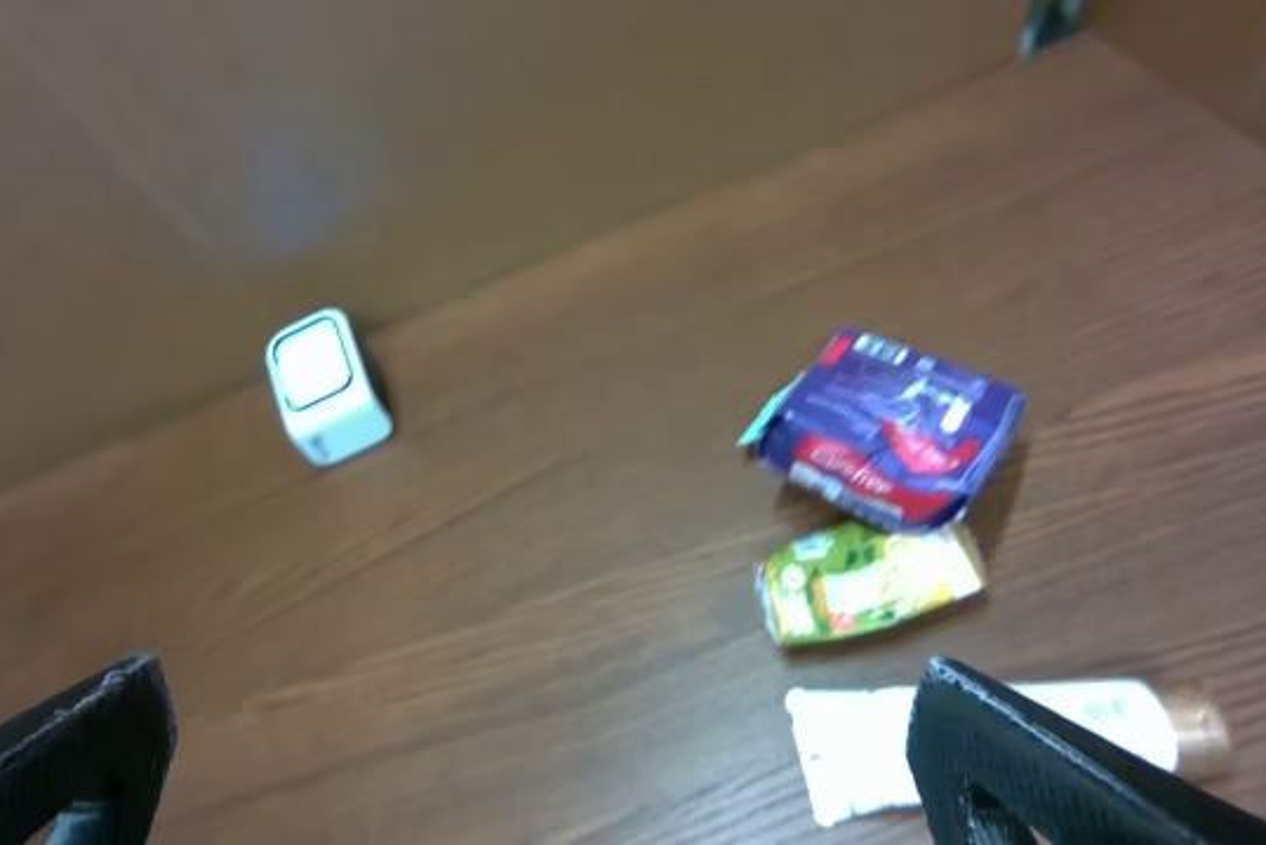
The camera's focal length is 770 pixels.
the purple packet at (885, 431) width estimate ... 12.6 centimetres
